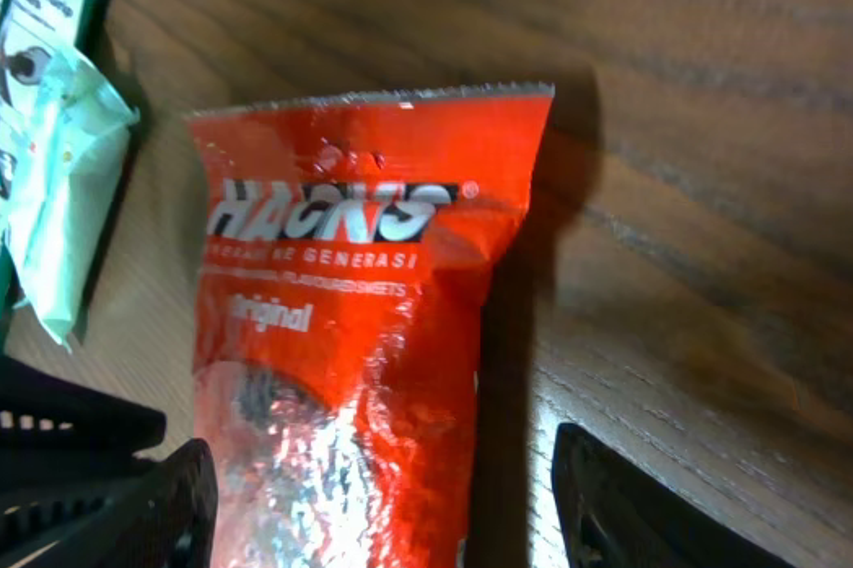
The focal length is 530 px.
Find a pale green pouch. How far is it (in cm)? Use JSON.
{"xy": [77, 139], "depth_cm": 21.6}
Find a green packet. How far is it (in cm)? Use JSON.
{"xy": [38, 23], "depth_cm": 26.4}
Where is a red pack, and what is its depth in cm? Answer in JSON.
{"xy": [370, 186], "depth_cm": 12.6}
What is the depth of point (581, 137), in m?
0.12
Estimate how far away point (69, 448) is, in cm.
13.5
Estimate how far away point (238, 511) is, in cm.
13.3
